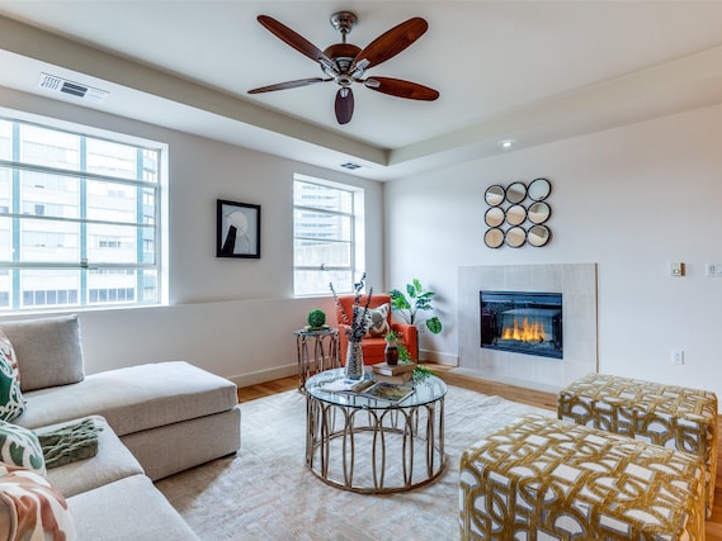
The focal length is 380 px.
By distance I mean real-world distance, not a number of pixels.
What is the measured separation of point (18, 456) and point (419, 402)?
1.60 m

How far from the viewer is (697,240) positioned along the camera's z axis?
325cm

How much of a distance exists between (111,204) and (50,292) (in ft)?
2.89

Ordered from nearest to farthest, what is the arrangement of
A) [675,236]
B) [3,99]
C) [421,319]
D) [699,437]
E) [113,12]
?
[699,437], [113,12], [3,99], [675,236], [421,319]

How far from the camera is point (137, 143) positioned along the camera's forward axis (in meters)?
3.55

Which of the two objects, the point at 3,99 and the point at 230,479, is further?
the point at 3,99

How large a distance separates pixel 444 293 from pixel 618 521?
3.85 meters

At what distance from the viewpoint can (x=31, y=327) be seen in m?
2.31

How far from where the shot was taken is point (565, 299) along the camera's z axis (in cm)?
395

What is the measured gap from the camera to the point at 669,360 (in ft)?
11.1

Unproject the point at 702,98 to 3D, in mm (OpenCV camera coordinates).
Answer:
(2704, -1366, 3034)

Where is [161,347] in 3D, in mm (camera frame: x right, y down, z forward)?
(-1796, 699, 3464)

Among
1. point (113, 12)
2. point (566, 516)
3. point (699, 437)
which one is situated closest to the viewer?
point (566, 516)

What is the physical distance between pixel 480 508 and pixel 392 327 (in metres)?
2.88

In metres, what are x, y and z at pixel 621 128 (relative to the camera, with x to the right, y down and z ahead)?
(2.45, -1.34, 3.61)

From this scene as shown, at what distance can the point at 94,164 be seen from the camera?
3.36 metres

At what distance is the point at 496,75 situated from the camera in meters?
3.06

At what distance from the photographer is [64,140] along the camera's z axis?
10.5ft

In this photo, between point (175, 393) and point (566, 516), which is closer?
point (566, 516)

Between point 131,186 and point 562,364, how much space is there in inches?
180

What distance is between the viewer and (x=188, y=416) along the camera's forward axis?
89.0 inches

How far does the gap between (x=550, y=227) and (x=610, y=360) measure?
1436mm

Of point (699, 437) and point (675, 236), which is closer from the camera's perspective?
point (699, 437)
